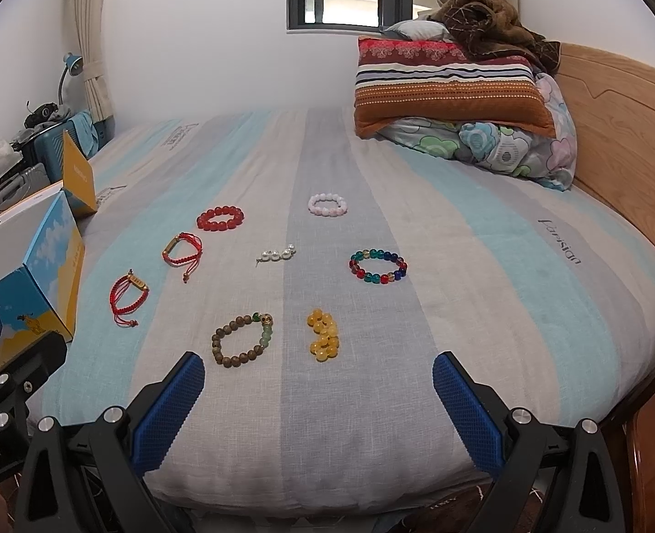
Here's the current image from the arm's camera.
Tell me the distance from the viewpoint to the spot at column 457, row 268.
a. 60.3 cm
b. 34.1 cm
b
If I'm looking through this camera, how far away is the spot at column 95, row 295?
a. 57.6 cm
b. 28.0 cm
b
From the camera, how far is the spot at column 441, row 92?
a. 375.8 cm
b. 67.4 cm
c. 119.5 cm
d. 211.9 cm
b
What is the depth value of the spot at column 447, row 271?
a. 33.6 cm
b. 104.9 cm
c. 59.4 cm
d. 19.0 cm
a
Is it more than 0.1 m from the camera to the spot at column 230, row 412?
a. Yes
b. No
a
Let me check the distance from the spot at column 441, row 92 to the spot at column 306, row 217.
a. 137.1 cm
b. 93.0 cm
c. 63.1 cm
c
